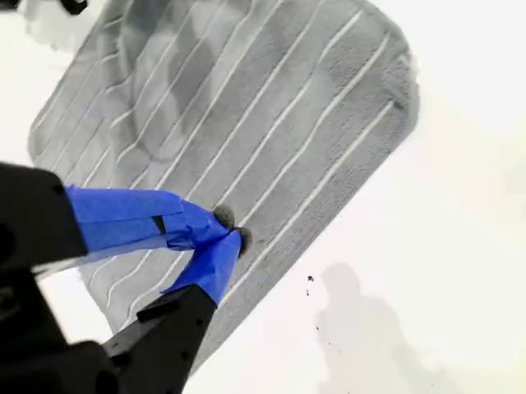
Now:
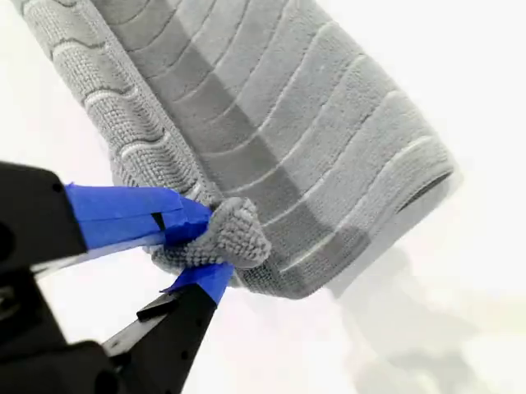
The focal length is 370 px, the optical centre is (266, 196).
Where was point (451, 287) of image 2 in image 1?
out of view
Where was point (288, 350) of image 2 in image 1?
out of view
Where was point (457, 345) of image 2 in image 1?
out of view
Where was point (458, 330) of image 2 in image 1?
out of view
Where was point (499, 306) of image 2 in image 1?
out of view
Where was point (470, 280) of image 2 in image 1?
out of view
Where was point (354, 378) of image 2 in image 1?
out of view
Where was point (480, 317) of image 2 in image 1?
out of view
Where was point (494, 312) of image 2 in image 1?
out of view
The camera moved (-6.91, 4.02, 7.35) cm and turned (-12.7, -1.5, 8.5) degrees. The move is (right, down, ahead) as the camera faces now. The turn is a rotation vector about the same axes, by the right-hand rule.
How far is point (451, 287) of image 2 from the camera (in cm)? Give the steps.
In image 1: out of view, so can't triangulate
Depth ~ 18.1 cm
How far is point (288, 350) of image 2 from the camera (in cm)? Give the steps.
In image 1: out of view, so can't triangulate
Depth ~ 24.1 cm
